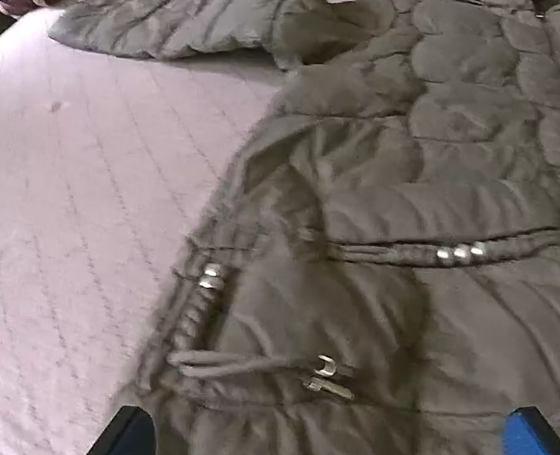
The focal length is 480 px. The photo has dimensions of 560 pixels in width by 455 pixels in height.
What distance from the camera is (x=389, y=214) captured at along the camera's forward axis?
257 millimetres

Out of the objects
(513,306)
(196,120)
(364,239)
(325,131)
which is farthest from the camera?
(196,120)

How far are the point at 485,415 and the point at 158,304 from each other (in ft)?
0.519

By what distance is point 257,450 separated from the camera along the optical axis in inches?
6.31

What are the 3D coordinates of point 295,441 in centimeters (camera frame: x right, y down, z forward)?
(0.4, 7.9, 16.3)

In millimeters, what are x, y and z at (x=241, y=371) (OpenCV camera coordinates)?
(-14, 52, 166)

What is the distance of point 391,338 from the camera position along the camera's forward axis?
0.664ft

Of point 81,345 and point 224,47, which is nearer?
point 81,345

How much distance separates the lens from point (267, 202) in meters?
0.266

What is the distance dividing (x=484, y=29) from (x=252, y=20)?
0.804 ft

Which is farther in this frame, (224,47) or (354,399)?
(224,47)

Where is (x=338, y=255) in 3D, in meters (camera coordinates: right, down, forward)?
(0.030, 0.015, 0.246)

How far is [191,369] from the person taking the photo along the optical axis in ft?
0.585

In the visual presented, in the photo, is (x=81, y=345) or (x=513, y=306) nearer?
(x=513, y=306)

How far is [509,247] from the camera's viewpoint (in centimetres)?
23.6

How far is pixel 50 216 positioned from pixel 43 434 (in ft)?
0.539

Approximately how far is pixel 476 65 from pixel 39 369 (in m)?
0.410

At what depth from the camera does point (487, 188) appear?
26.1 cm

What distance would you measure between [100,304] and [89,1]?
0.478 m

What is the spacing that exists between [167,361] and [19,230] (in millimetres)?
206

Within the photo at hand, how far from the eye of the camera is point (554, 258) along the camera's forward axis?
0.230 m

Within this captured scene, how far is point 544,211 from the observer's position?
24.8 centimetres

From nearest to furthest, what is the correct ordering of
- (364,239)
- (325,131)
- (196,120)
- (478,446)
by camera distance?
(478,446)
(364,239)
(325,131)
(196,120)
